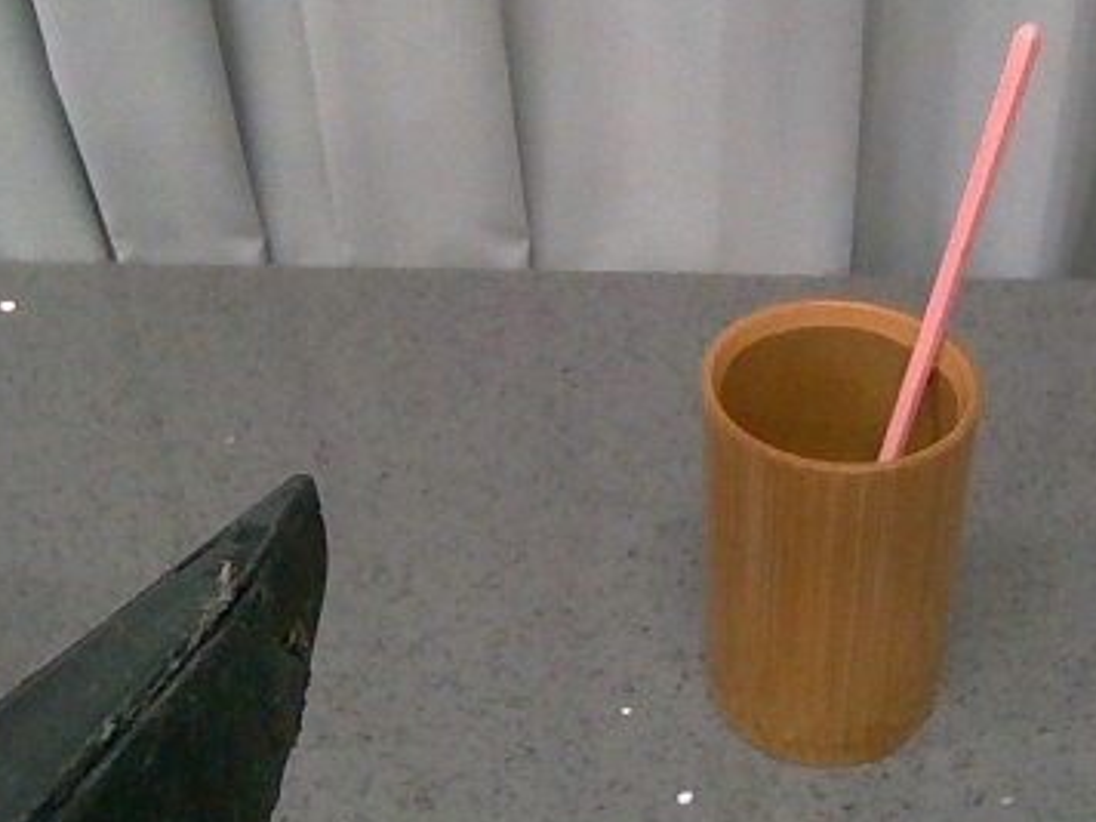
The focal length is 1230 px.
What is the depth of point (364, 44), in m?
0.579
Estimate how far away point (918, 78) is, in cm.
63.4
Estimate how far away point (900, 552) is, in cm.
35.0
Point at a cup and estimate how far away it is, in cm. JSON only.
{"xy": [835, 549], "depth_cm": 34.6}
